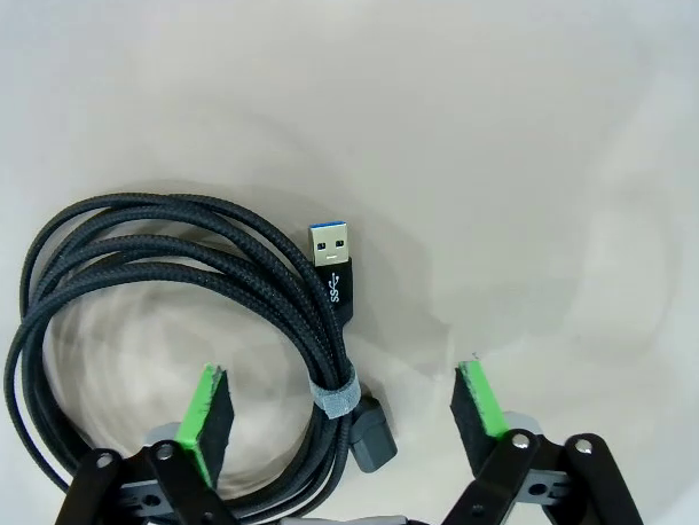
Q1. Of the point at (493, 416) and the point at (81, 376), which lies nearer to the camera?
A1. The point at (493, 416) is closer to the camera.

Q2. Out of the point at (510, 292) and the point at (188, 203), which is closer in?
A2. Looks like the point at (188, 203).

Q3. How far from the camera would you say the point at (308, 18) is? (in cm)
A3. Its depth is about 11.1 cm.

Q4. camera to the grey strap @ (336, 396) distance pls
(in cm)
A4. Its depth is about 12.9 cm.

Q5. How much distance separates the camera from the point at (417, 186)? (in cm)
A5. That's 13.1 cm.

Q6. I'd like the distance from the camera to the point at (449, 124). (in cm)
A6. Roughly 12.5 cm.

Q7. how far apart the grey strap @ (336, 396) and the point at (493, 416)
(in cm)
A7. About 5.0 cm apart.

